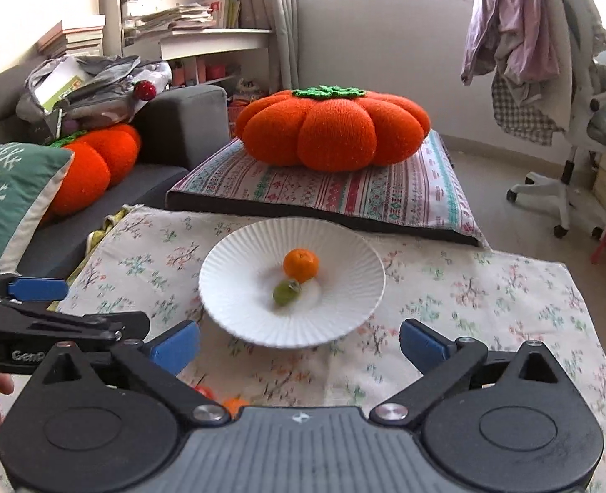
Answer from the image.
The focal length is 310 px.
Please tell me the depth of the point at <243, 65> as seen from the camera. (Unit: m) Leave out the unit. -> 1.808
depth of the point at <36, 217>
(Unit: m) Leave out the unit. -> 0.341
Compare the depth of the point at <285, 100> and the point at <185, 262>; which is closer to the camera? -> point at <185, 262>
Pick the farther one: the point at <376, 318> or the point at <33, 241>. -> point at <33, 241>
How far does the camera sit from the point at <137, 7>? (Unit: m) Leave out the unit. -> 0.938
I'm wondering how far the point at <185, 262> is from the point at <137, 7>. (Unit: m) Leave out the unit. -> 1.356
